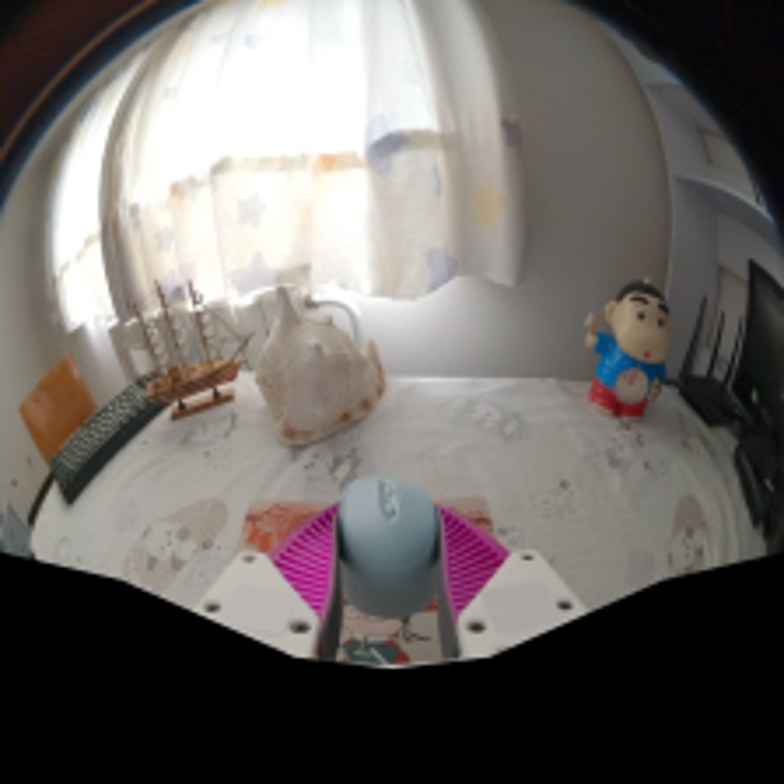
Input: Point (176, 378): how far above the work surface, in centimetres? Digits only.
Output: 7.7
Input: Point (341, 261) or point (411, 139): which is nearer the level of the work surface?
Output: point (341, 261)
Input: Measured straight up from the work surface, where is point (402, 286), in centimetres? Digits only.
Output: 13.2
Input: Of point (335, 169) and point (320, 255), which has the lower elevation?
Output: point (320, 255)
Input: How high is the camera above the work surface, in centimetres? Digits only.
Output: 27.4
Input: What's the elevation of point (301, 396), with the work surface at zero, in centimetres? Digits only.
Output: 6.5
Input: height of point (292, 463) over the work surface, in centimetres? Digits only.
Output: 0.0
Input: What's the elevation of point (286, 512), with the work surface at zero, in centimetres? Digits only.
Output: 0.0
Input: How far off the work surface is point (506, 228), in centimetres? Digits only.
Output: 24.8
